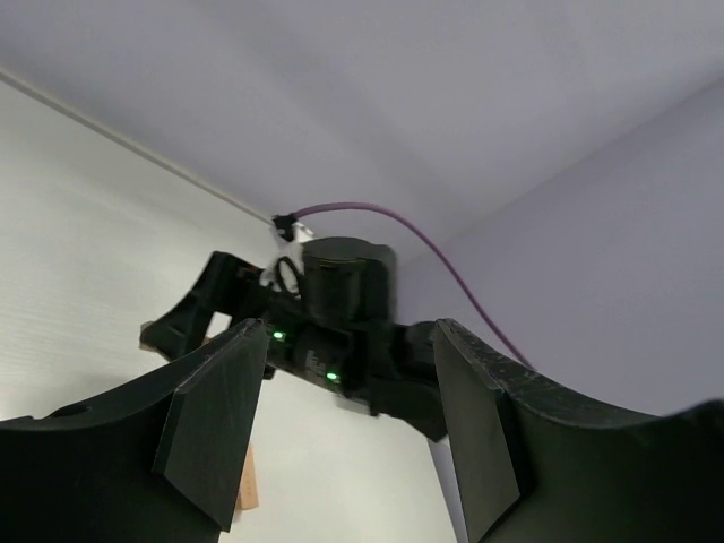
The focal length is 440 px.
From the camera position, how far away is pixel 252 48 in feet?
1.894

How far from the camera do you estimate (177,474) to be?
0.080m

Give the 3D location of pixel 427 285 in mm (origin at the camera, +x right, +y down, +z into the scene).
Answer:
(149, 19, 1072)

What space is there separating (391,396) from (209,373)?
228 mm

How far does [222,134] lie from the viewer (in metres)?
0.680

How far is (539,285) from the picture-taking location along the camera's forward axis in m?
0.899

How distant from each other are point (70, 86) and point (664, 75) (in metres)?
0.940

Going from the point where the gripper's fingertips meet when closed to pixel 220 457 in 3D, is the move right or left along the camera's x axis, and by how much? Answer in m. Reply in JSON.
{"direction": "left", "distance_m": 0.028}

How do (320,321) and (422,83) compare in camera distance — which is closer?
(320,321)

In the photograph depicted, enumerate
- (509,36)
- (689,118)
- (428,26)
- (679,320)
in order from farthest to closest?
(689,118) → (679,320) → (509,36) → (428,26)

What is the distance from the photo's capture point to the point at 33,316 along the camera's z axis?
16.41 inches

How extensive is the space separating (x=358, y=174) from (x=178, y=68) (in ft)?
1.147

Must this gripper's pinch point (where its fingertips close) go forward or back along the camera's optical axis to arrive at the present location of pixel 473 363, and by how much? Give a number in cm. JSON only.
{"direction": "back", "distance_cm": 5.0}

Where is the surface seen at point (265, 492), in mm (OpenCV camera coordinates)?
(-121, 261, 534)

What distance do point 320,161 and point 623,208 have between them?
22.79 inches

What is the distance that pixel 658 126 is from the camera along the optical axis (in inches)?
33.24

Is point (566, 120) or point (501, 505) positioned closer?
point (501, 505)

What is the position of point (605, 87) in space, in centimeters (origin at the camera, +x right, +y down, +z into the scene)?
(42.4, -33.5, 77.2)

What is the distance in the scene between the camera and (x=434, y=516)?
80.5 cm

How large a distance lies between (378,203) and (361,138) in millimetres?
179

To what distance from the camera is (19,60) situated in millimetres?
526

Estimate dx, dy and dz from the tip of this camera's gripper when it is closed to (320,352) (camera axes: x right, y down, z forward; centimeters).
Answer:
(-2.7, 3.9, 18.1)

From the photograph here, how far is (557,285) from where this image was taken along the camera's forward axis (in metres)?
0.875

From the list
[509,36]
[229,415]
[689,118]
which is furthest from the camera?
[689,118]

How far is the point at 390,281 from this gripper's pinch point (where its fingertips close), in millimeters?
165

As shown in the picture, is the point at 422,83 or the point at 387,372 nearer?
the point at 387,372

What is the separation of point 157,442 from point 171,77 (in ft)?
2.074
